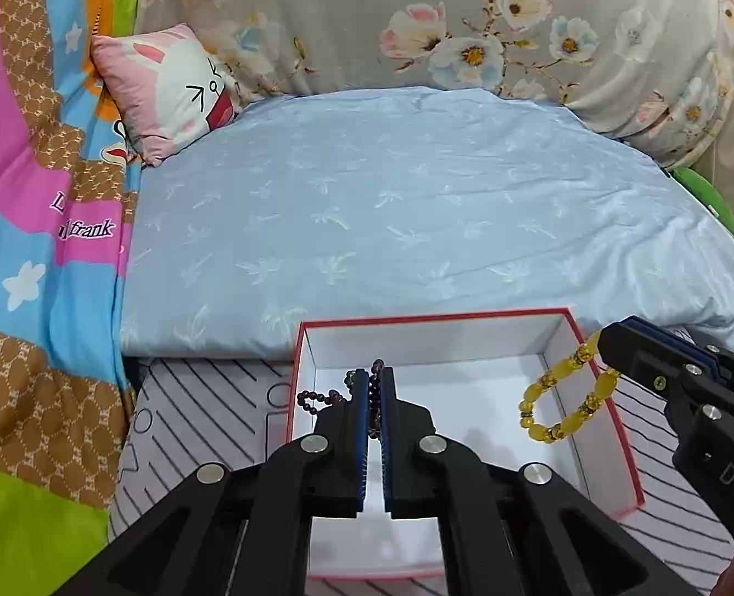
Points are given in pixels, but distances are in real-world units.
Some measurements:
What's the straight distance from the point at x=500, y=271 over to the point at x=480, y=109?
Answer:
65.1 cm
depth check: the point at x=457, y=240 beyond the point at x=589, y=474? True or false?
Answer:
true
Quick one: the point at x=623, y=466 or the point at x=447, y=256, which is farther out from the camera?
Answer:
the point at x=447, y=256
